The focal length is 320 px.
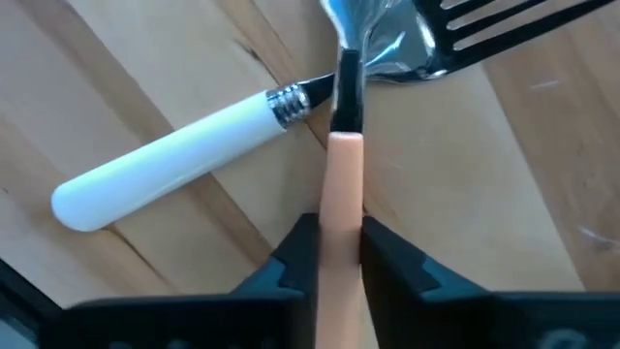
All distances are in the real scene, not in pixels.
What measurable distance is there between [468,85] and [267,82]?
2.03 inches

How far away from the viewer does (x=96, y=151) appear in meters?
0.09

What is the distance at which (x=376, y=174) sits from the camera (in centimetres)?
9.0

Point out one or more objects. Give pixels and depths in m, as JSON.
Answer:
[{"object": "orange fork", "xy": [341, 184], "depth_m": 0.086}]

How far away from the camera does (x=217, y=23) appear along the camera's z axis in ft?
0.26

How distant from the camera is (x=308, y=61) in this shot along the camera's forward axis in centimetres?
8.0

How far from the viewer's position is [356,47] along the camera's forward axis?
3.08 inches

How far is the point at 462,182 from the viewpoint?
89mm

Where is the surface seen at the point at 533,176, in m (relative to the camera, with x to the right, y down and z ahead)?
(0.061, 0.001, 0.088)

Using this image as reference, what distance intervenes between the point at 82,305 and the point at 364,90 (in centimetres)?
7.1

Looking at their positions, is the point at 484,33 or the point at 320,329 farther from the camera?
the point at 320,329

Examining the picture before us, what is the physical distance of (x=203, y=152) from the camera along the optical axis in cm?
8.7

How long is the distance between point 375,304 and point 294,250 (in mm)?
27

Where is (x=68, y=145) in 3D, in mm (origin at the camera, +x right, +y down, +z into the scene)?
(-73, -9, 91)

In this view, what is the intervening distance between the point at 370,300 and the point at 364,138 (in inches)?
1.76

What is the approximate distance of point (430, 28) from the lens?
77 mm
